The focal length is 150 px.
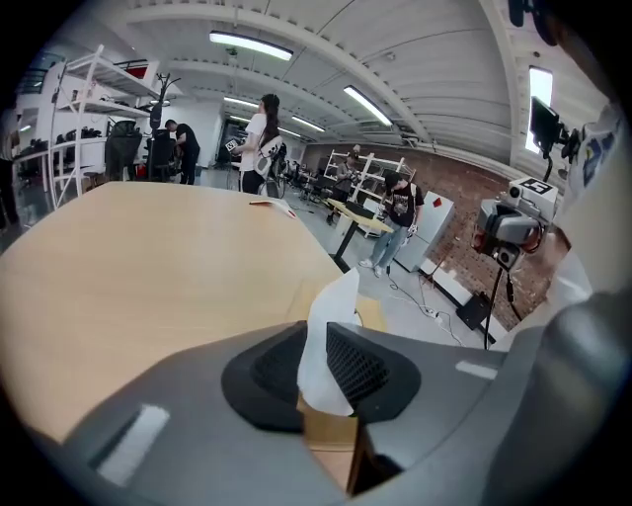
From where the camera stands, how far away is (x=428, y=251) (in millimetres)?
2078

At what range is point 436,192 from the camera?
214.1 cm

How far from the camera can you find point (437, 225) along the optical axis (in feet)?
5.844

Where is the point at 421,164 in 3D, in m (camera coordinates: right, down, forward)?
(2.098, -1.735, 2.343)

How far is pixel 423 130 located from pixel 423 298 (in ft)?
9.418

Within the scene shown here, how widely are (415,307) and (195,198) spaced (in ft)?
6.700

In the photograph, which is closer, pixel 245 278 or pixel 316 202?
pixel 245 278

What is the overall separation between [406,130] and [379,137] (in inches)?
28.61

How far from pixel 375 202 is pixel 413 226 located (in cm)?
164.3

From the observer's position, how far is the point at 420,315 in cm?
134.8

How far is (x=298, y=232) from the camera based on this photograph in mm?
462

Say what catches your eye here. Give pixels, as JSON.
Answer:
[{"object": "tissue", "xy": [323, 340]}]

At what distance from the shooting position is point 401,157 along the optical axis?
2694 millimetres

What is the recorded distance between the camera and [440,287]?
82.15 inches

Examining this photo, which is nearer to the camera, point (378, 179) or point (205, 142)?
point (378, 179)

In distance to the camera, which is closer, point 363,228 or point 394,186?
point 394,186

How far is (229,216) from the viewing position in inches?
16.19

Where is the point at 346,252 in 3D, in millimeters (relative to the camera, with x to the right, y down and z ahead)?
(418, 12, 2010)
